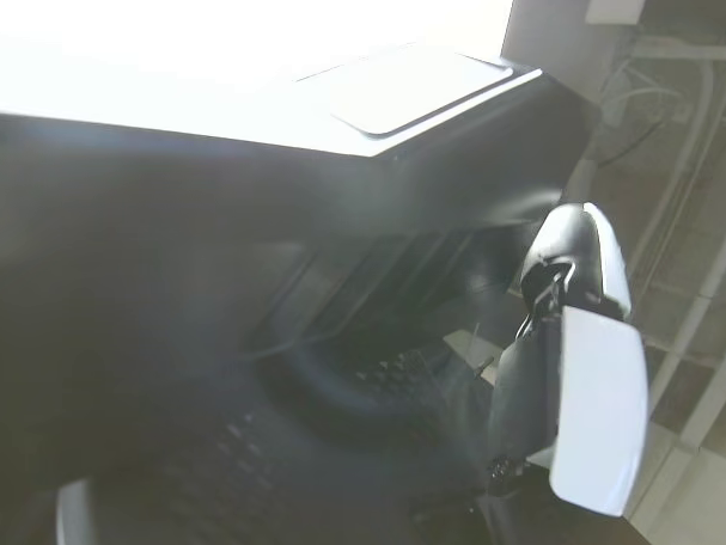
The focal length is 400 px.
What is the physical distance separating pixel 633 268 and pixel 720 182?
0.58 metres

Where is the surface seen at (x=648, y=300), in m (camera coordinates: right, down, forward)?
(1.634, 0.157, 2.177)

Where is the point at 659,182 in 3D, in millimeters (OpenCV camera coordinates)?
(1557, -478, 2033)

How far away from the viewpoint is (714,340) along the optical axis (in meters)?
1.94

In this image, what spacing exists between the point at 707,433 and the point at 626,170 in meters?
1.57

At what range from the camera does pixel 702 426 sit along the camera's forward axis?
199.2cm

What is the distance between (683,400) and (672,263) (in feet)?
2.58

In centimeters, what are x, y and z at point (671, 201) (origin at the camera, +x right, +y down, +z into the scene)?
(162.5, -37.9, 202.7)

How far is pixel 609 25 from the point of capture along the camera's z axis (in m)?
1.80

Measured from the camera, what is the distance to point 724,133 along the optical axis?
183.1 cm

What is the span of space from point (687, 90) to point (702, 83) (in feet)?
0.21

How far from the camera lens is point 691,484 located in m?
2.15

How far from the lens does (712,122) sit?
6.022ft

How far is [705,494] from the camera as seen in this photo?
209.8 cm

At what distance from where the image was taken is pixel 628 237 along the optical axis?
2190mm

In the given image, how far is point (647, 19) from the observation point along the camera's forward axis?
1759 mm
